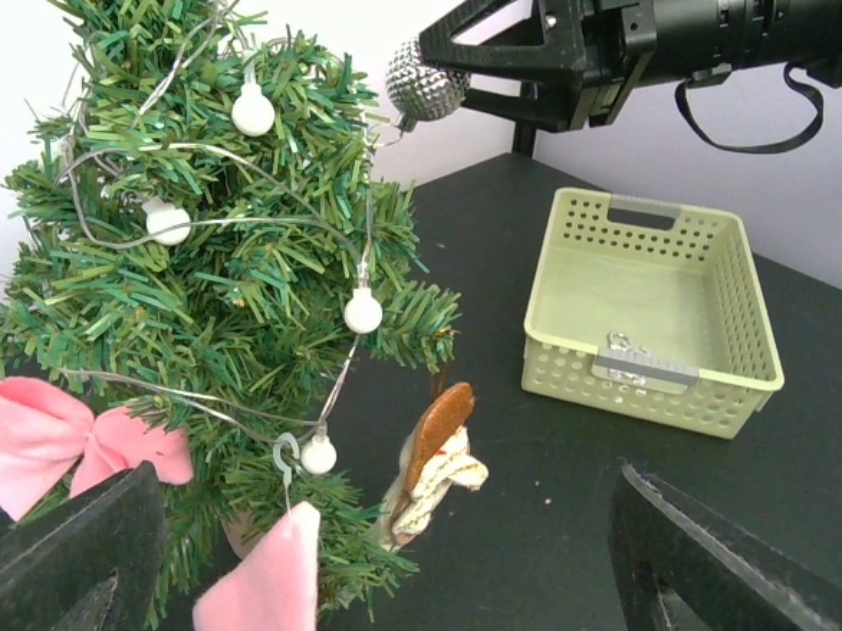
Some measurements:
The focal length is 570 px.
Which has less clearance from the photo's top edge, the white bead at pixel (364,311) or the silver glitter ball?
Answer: the silver glitter ball
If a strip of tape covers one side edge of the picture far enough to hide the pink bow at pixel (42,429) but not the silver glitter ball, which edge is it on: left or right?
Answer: left
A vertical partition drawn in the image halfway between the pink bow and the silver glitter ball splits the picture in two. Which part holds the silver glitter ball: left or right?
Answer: right
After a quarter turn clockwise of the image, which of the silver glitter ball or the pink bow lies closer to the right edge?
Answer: the silver glitter ball
